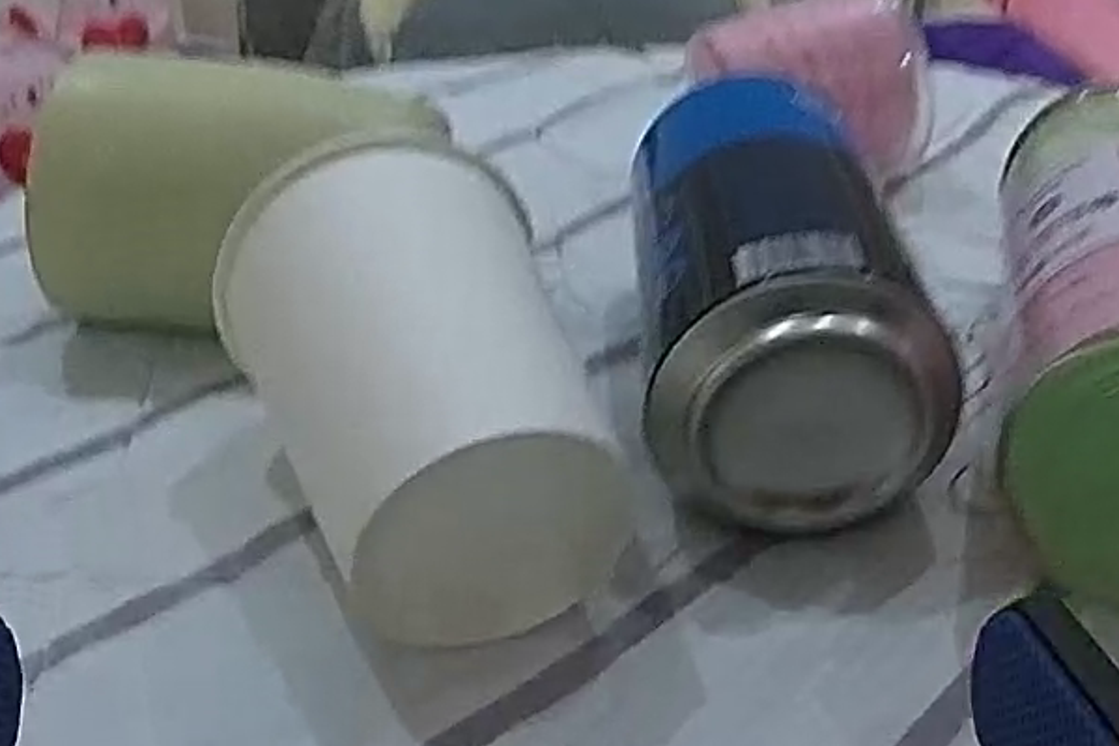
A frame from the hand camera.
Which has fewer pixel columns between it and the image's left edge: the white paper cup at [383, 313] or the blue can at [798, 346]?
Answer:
The white paper cup
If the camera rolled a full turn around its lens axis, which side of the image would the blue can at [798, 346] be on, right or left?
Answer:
Right
